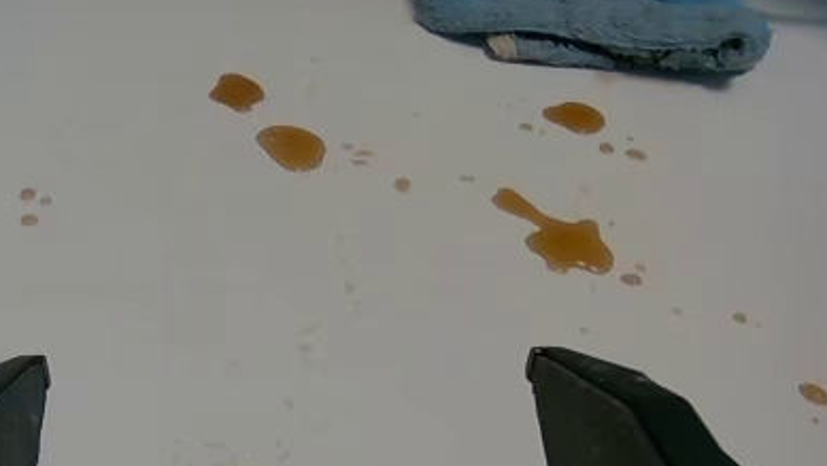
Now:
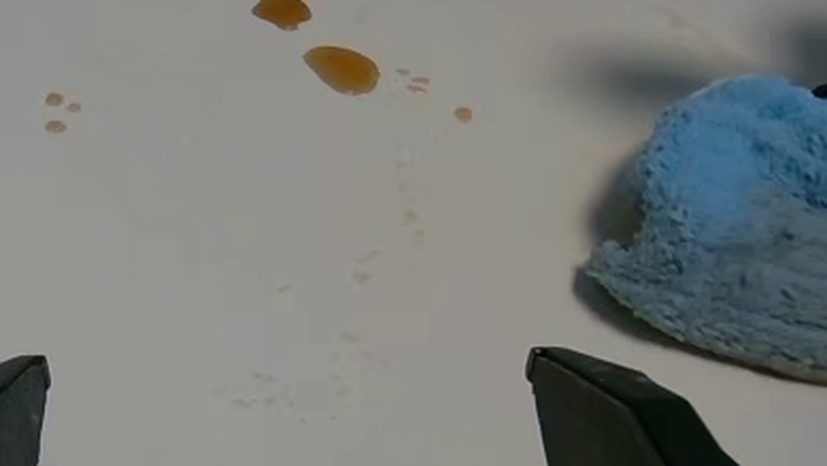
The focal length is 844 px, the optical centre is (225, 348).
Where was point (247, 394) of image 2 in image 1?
[203, 460]
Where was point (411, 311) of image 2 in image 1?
[353, 374]
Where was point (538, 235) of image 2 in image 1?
[472, 295]
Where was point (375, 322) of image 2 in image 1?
[320, 386]
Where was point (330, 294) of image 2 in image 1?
[279, 362]
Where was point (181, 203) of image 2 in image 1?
[142, 284]
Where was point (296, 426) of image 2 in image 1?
out of view
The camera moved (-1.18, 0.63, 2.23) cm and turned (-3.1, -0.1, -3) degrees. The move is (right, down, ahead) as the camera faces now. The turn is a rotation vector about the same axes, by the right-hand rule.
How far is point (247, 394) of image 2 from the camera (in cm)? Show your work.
In image 1: (203, 460)
Lens distortion: small
With the camera's turn undone = (203, 460) rotated by (3.1, 0.1, 3) degrees = (200, 413)
Disparity in x = 200 - 247 = -47 px
Pixels from centre = 200 - 225 = -25 px
Depth = (focal length * move right - pixels from centre * move ahead) / disparity = (844 * (-1.18) - (-25) * 2.23) / (-47) = (-995.92 - (-55.75)) / (-47) = -940.17 / (-47) = 20.0 cm
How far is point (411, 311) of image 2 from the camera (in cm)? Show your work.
In image 1: (353, 374)
Lens distortion: small
With the camera's turn undone = (353, 374) rotated by (3.1, 0.1, 3) degrees = (354, 335)
Disparity in x = 354 - 411 = -57 px
Pixels from centre = 354 - 225 = 129 px
Depth = (focal length * move right - pixels from centre * move ahead) / disparity = (844 * (-1.18) - 129 * 2.23) / (-57) = (-995.92 - 287.67) / (-57) = -1283.59 / (-57) = 22.5 cm
